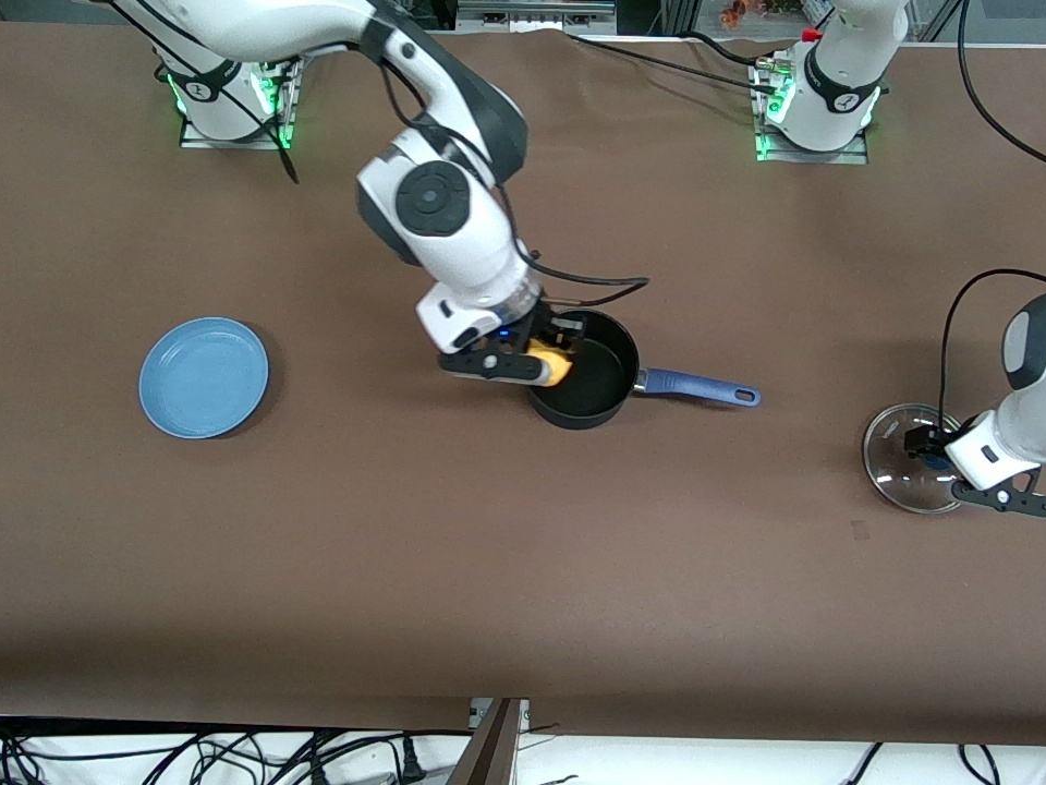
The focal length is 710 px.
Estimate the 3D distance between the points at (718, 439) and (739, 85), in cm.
67.0
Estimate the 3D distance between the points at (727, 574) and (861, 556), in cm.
19.7
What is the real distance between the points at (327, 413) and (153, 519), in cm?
29.2
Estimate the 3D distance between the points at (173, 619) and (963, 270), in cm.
134.0
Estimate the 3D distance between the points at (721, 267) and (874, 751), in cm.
73.9
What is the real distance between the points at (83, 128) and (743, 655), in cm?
140.0
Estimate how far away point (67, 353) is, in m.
1.130
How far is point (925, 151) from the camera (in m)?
1.255
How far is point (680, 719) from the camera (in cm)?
96.0
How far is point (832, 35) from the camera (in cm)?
107.1
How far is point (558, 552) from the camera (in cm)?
102.9
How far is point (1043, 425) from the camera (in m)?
0.732
